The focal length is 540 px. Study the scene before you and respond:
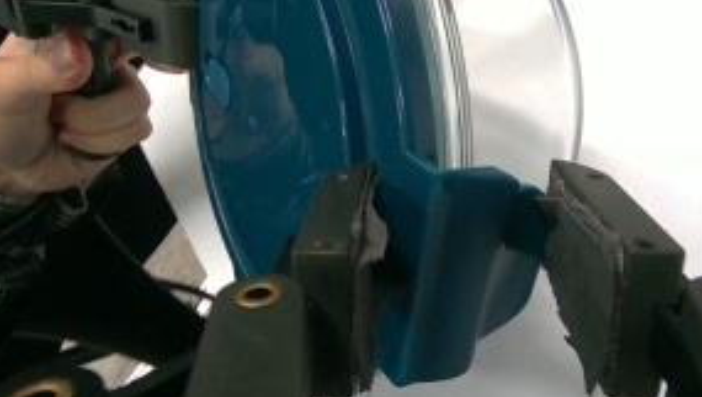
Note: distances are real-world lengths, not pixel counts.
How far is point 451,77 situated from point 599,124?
0.396 feet

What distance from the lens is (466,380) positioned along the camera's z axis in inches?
7.10

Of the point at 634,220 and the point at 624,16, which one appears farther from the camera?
the point at 624,16

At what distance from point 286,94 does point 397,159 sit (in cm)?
6.1

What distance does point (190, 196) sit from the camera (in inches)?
13.89

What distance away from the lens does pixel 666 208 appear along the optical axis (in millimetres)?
158

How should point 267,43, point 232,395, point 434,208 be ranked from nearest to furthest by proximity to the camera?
point 232,395
point 434,208
point 267,43

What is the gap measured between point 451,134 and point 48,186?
0.272 metres

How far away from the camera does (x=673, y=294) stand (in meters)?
0.066

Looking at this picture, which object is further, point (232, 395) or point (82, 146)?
point (82, 146)

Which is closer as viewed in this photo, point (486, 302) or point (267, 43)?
point (486, 302)

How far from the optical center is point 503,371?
0.173m

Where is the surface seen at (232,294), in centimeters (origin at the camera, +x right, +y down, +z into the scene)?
(-1.4, 1.2, 6.9)

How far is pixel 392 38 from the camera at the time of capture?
3.40 inches

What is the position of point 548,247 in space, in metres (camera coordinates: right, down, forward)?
(0.035, 0.009, 0.092)

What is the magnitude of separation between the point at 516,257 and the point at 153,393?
0.207 feet

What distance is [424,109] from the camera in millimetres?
87

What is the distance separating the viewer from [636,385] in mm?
71

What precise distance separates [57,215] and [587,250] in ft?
1.076

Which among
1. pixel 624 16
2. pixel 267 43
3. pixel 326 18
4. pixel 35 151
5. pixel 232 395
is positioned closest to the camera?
pixel 232 395

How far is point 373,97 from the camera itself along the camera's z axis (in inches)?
3.63

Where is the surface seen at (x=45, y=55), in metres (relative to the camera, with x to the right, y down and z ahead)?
(-0.118, -0.056, 0.222)

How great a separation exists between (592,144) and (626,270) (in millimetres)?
132
